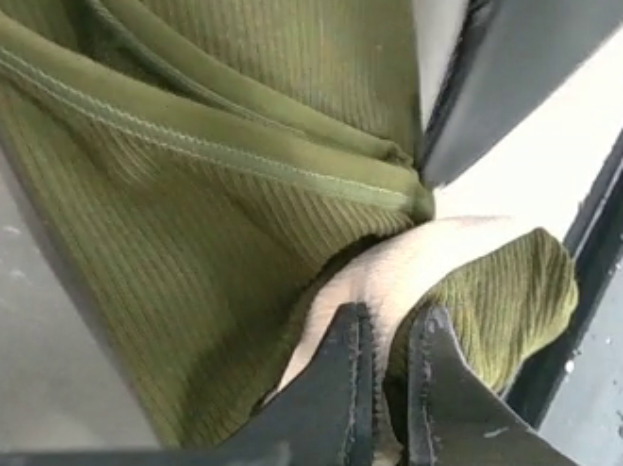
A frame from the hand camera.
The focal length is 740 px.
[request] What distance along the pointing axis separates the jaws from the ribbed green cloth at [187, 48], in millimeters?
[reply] 20
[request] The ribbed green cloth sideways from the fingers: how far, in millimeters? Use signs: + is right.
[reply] -35
